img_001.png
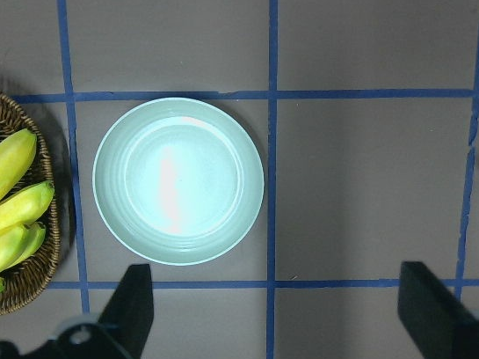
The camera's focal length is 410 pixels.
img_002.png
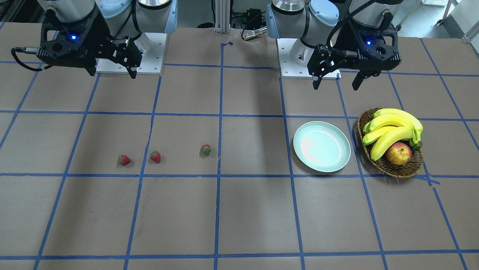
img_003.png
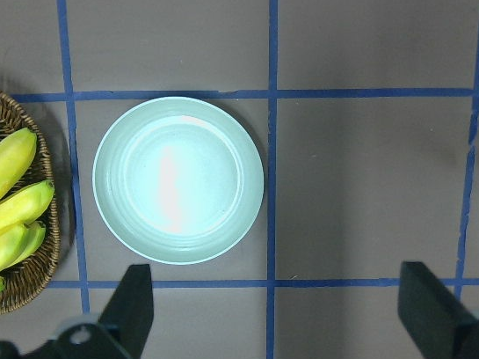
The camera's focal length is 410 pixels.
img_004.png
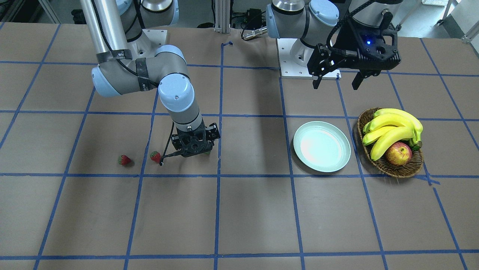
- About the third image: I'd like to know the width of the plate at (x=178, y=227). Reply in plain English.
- Around 19.9 cm, I'd say.
